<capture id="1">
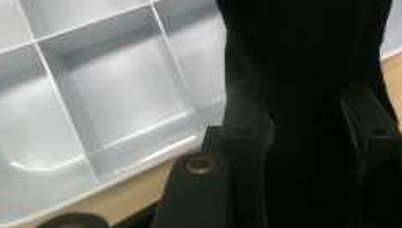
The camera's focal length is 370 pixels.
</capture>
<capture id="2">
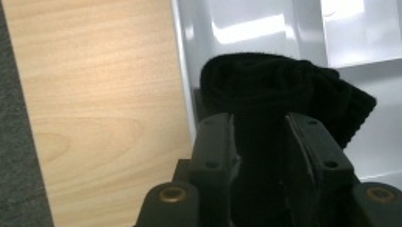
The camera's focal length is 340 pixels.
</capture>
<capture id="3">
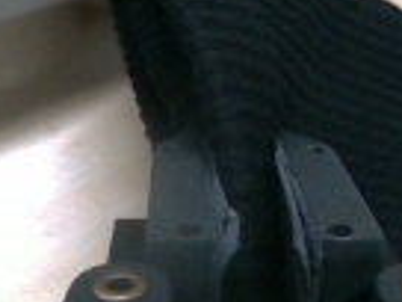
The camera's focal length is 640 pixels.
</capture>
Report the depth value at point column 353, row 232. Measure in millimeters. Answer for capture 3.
I'd estimate 79 mm.
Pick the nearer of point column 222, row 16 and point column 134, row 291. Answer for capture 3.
Point column 134, row 291 is nearer the lens.
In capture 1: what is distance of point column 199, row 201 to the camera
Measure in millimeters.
About 63 mm.
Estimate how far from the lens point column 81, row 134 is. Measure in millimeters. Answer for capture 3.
It's about 150 mm away.
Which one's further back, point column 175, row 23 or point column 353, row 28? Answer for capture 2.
Probably point column 353, row 28.
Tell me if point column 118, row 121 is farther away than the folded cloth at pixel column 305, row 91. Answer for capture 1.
Yep.
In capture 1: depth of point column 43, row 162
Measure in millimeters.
Depth: 254 mm.
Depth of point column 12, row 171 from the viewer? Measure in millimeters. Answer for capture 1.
Approximately 249 mm.
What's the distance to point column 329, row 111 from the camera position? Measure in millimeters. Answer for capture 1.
Close to 89 mm.
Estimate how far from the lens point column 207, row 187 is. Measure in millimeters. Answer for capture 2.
Point column 207, row 187 sits about 75 mm away.
